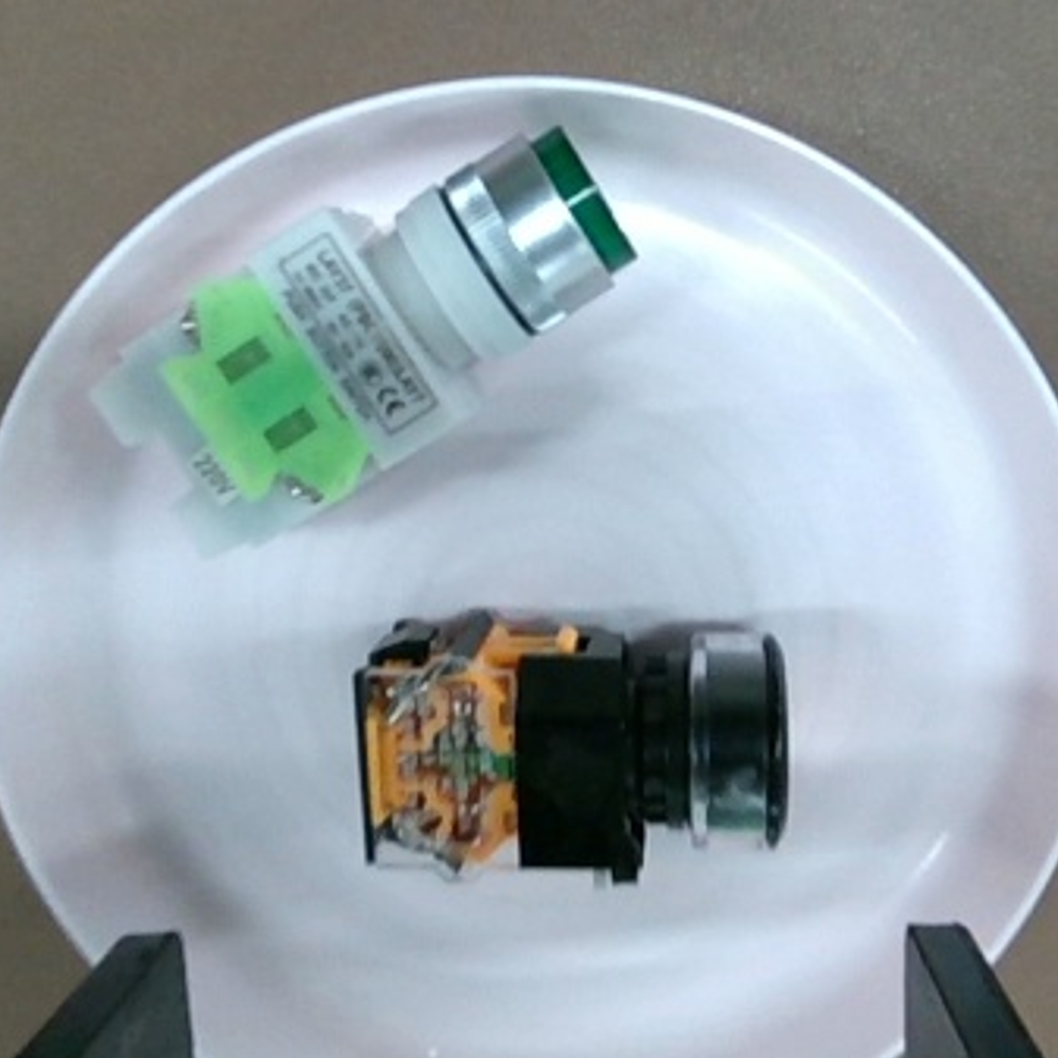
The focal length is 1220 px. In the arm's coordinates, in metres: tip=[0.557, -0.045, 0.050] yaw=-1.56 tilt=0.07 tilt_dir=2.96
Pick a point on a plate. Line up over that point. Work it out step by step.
Plate: pixel (795, 437)
Where the gripper would land: (556, 859)
Error right in the picture ≈ 0.040 m
Error up in the picture ≈ 0.062 m
Picture right, in the arm's axes = (cos(yaw), sin(yaw)) = (cos(-1.56), sin(-1.56)) = (0.011, -1.000)
Picture up, in the arm's axes = (-sin(yaw), cos(yaw)) = (1.000, 0.011)
Move = error right * picture right + error up * picture up = 0.040 * (0.011, -1.000) + 0.062 * (1.000, 0.011) = (0.062, -0.039) m
Target = tip + move = (0.557, -0.045) + (0.062, -0.039) = (0.619, -0.084) m
Distance to move = sqrt(0.062^2 + (-0.039)^2) = 0.073 m
Lined up before moving (within 0.02 m)? 0.073 >= 0.02, so no
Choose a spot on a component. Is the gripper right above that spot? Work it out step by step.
Component: pixel (525, 745)
Where the gripper would land: (556, 859)
Error right in the picture ≈ -0.004 m
Error up in the picture ≈ 0.018 m
Picture right, in the arm's axes = (cos(yaw), sin(yaw)) = (cos(-1.56), sin(-1.56)) = (0.011, -1.000)
Picture up, in the arm's axes = (-sin(yaw), cos(yaw)) = (1.000, 0.011)
Move = error right * picture right + error up * picture up = -0.004 * (0.011, -1.000) + 0.018 * (1.000, 0.011) = (0.018, 0.004) m
Target = tip + move = (0.557, -0.045) + (0.018, 0.004) = (0.575, -0.041) m
Distance to move = sqrt(0.018^2 + 0.004^2) = 0.018 m
Lined up (within 0.02 m)? 0.018 < 0.02, so yes
